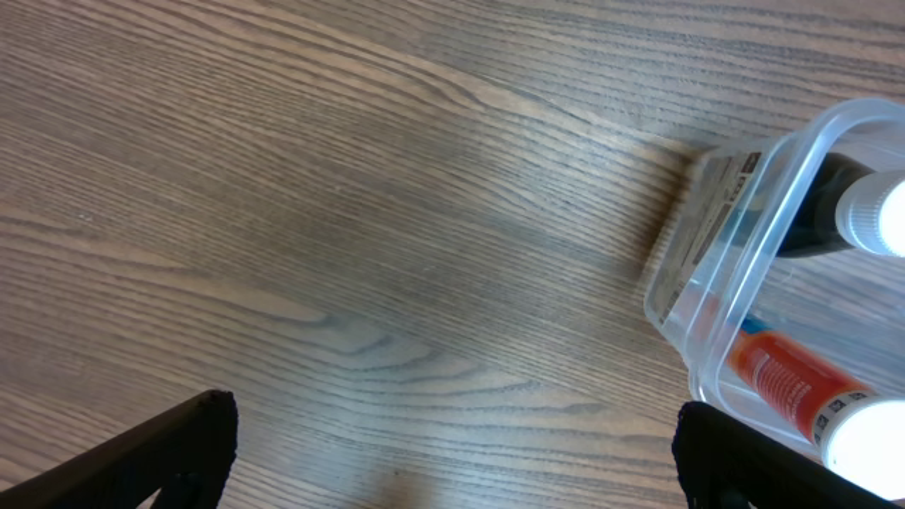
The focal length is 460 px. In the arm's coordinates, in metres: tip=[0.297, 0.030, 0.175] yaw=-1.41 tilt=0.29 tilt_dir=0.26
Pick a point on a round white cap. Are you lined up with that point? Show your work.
Round white cap: pixel (871, 202)
Where the gripper would land: (461, 260)
Offset right in the picture ≈ 0.142 m
Offset up in the picture ≈ 0.043 m
Picture right, in the arm's axes = (cos(yaw), sin(yaw)) = (cos(-1.41), sin(-1.41)) = (0.160, -0.987)
Picture up, in the arm's axes = (-sin(yaw), cos(yaw)) = (0.987, 0.160)
Move = offset right × picture right + offset up × picture up = 0.142 × (0.160, -0.987) + 0.043 × (0.987, 0.160) = (0.065, -0.133) m
Target = tip + move = (0.297, 0.030) + (0.065, -0.133) = (0.362, -0.103) m
Distance to move = √(0.065² + (-0.133)²) = 0.148 m
Lined up (within 0.02 m)? 0.148 ≥ 0.02, so no
